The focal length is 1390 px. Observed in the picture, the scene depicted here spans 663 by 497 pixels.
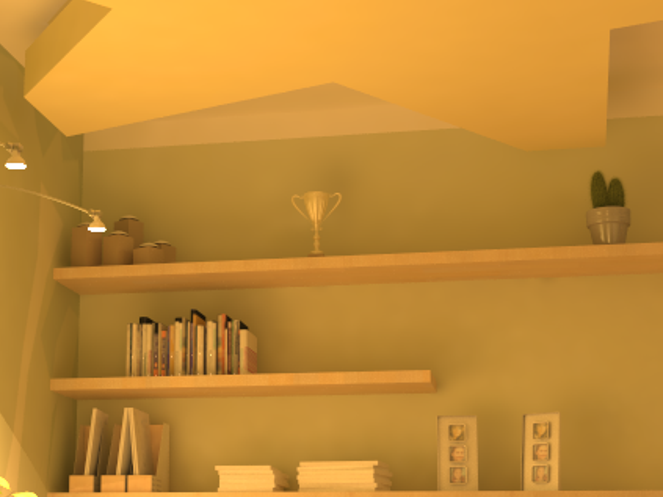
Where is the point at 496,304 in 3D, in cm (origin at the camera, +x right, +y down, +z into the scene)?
(58, 20, 496)

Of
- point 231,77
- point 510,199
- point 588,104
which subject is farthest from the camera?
point 510,199

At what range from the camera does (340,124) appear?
17.0ft

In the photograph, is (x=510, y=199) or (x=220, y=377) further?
(x=510, y=199)

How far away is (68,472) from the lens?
496cm

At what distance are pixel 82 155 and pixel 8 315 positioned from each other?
1.03 metres

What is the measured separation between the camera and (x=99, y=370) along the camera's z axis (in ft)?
16.8

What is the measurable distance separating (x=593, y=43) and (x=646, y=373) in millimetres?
1382

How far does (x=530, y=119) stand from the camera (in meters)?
4.59

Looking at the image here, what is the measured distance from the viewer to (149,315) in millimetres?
5138

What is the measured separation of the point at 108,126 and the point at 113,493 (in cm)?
125

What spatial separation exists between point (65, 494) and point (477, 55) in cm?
205

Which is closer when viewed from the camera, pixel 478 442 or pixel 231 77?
pixel 231 77

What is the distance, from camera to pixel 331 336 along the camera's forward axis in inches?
198

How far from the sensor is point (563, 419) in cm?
484

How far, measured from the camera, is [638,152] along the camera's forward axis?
5014 millimetres

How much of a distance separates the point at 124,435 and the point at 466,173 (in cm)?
154

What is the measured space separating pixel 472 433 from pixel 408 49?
1432mm

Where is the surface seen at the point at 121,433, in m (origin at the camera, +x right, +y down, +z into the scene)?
(-0.73, 0.65, 4.78)

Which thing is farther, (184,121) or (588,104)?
(184,121)

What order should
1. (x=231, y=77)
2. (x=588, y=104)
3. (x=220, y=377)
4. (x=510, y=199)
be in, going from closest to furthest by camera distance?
(x=231, y=77) → (x=588, y=104) → (x=220, y=377) → (x=510, y=199)

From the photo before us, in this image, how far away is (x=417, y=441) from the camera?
193 inches

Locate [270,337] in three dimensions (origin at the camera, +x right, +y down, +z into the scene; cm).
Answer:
(-22, 33, 505)
